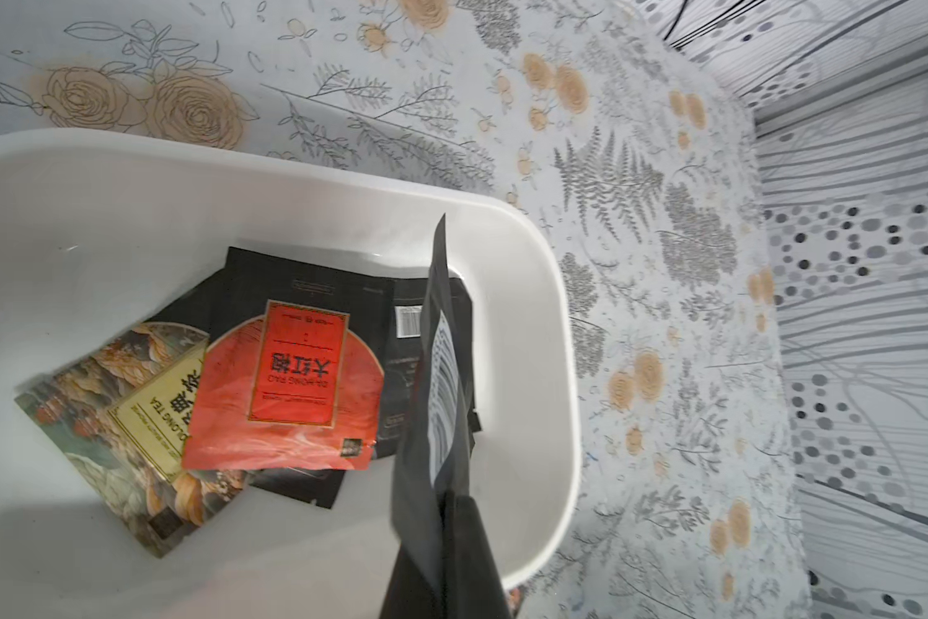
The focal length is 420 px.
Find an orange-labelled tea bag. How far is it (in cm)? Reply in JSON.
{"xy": [286, 389], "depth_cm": 18.5}
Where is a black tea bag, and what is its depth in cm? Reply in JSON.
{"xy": [438, 422], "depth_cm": 9.6}
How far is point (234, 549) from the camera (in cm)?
17.9
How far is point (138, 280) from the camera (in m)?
0.17
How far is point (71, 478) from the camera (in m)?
0.15
